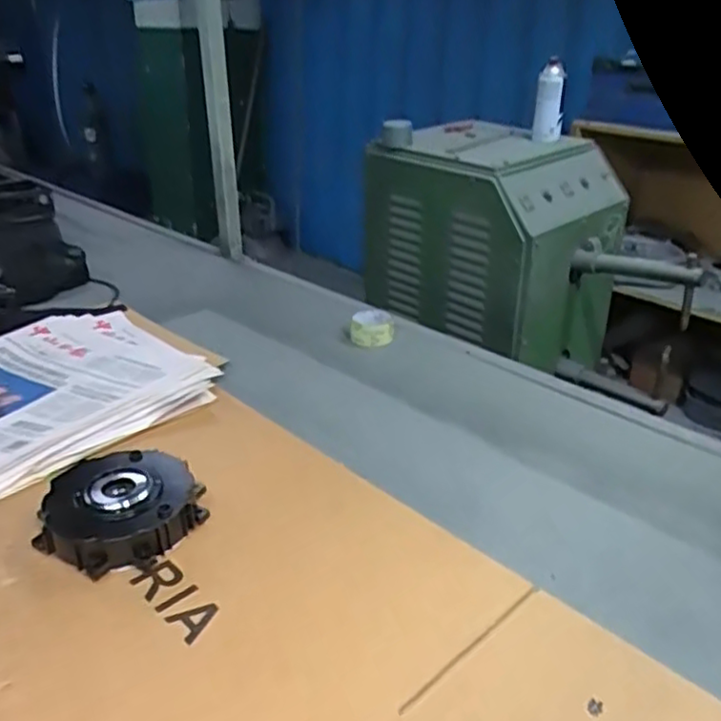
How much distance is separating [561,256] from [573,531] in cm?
66.2

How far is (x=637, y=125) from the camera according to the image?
226.4cm

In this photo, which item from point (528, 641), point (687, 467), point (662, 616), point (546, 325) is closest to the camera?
point (528, 641)

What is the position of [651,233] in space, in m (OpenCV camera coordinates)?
(1.051, -0.459, 2.486)

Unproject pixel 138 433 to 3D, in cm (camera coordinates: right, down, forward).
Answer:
(-32.5, 10.7, 101.1)

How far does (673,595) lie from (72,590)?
679mm

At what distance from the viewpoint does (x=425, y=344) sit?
1353 mm

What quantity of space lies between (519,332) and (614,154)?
116.3 centimetres

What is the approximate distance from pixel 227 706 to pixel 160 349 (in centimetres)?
71.0

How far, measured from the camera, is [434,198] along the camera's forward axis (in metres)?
1.415

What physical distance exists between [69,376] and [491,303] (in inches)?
31.90

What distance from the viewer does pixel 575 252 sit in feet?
4.603

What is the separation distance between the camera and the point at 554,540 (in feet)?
2.943

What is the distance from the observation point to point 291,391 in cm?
114.3

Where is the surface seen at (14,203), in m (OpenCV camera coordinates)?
(-0.797, -0.362, 1.589)

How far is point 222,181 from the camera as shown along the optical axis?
1722 mm

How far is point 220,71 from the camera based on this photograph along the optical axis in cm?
174.2

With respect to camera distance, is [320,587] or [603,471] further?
[603,471]

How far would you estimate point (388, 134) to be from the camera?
147.7cm

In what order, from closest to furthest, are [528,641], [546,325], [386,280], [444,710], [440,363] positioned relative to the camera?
[444,710]
[528,641]
[440,363]
[546,325]
[386,280]

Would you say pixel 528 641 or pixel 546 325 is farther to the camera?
pixel 546 325

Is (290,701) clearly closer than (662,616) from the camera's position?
Yes

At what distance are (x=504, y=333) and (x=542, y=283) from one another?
0.404 feet
